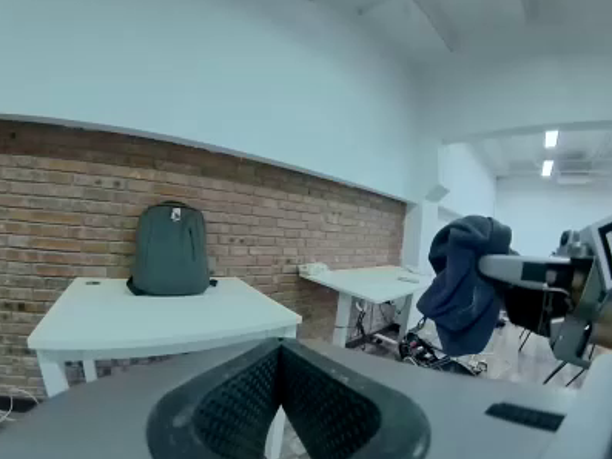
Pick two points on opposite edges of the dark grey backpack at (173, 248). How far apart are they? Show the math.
Physical span: about 27.9 cm
Endpoints: (136, 248), (205, 248)
Apparent span = 205 - 136 = 69 px
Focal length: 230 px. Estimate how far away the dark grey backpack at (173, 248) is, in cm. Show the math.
Depth = focal length * physical span / apparent span = 230 * 27.9 / 69 = 93.0 cm
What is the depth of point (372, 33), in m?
1.707
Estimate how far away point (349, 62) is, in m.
1.529
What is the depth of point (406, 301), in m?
1.871
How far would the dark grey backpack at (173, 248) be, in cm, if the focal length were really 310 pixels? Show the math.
Depth = focal length * physical span / apparent span = 310 * 27.9 / 69 = 125.3 cm
